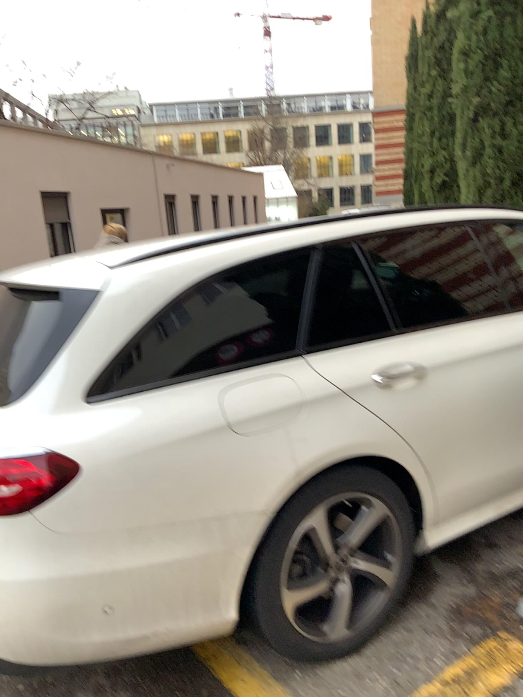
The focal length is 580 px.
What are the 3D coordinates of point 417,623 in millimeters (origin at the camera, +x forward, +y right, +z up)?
(2055, 556, -1004)

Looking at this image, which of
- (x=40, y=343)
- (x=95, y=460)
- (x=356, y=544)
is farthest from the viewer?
(x=356, y=544)

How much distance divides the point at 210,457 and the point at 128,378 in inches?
12.9

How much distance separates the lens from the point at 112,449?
5.05 feet

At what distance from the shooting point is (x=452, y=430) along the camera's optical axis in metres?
2.08

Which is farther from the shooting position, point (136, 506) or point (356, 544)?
point (356, 544)

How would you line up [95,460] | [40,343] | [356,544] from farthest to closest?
[356,544], [40,343], [95,460]

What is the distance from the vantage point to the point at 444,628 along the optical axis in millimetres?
2018

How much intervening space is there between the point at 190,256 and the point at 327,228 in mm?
546

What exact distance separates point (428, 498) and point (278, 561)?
0.64m

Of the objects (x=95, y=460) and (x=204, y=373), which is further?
(x=204, y=373)

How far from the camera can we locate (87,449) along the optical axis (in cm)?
152

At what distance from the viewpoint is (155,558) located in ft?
5.14

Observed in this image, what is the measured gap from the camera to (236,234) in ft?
6.40

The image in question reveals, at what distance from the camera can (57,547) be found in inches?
58.3

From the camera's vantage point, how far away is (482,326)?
2232mm

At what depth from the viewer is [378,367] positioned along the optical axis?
1953 millimetres

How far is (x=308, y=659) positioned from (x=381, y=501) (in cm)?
56

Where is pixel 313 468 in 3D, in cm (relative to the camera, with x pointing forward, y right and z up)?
(177, 16, -39)

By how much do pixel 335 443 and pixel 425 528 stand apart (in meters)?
0.60

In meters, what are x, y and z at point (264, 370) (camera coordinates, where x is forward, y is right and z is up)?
(1.80, 0.01, -0.09)

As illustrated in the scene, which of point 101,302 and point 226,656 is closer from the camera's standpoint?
point 101,302

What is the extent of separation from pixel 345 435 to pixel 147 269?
81cm
